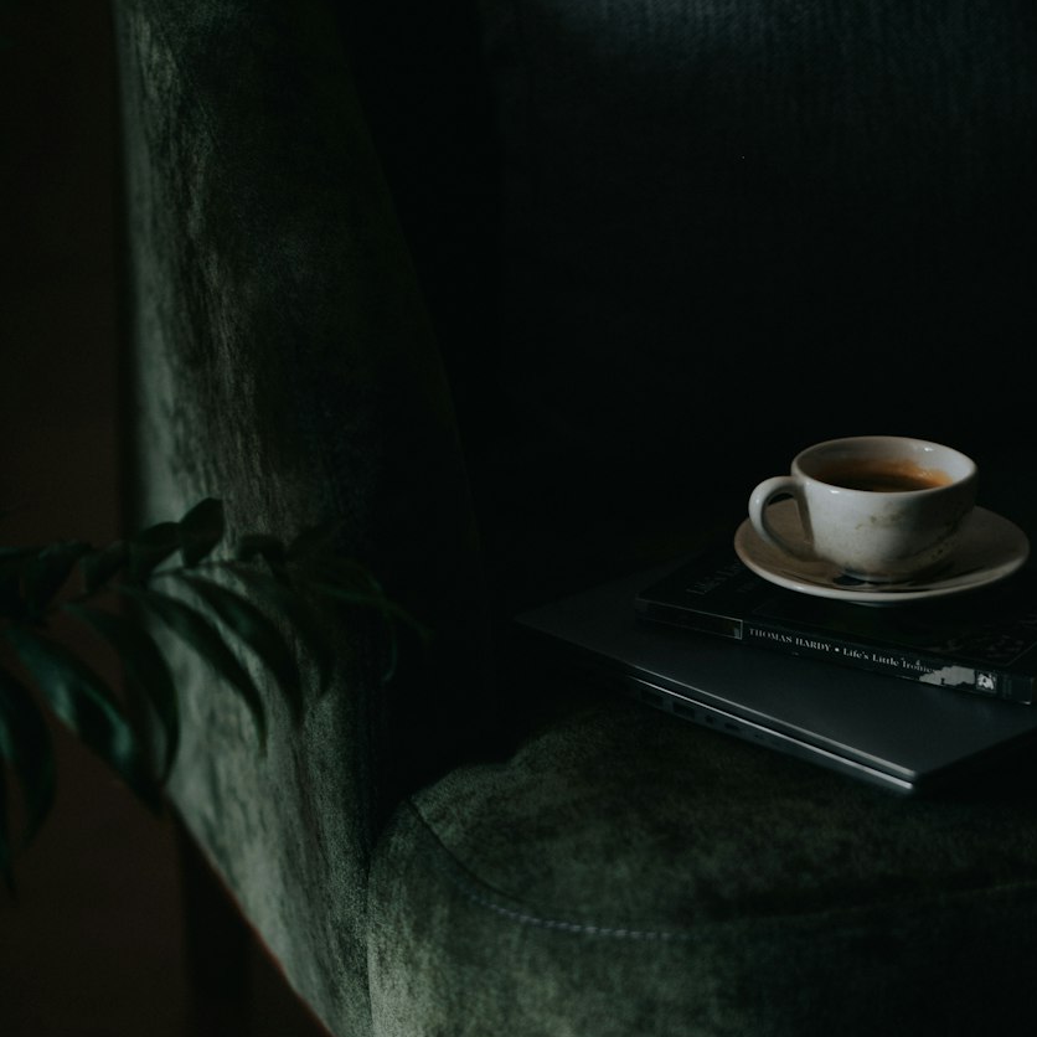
Which is farther from the spot the photo was taken from, the white saucer or the point at x=444, y=217? Answer in JSON. -> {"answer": "point at x=444, y=217"}
how far away is the point at x=868, y=782 from the camera in this shot
Give it in metres. Roughly is fine. Answer in JSON. -> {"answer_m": 1.2}
What distance is there between the point at x=444, y=217 and the white saucer near x=944, y=578 (metres)? Roughly is fine. Answer in JSON. -> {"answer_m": 0.4}
How far would I have to move to get from the white coffee cup near x=871, y=505 to the point at x=716, y=579 in a straight line (metres)? Roughly is fine. Answer in JSON. -> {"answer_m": 0.1}
What's the range from the camera to the white coffee cup (metres)? Roughly is fine. Answer in JSON. -> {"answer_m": 1.3}
Depth reading at the point at x=716, y=579 (metres)? Roughly is fine. Answer in JSON. -> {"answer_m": 1.3}
How far does the camera sit from the point at x=636, y=870 (metres)? Roughly is fine. Answer in JSON. -> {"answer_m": 1.2}
